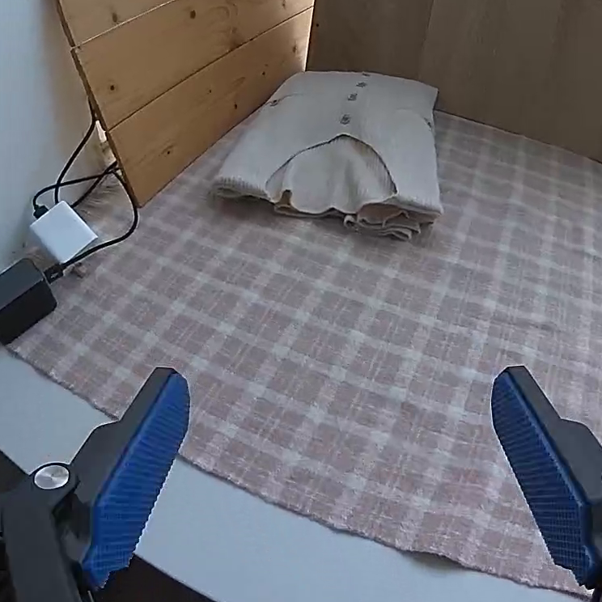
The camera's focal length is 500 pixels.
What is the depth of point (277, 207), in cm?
42.2
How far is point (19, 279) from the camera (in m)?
0.310
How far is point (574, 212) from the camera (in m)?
0.457
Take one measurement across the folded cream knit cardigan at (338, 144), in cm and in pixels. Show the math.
Physical size: about 19.4 cm
Endpoints: (243, 123), (437, 166)
Size in pixels = sqrt((437 - 243)^2 + (166 - 123)^2) = 199 px
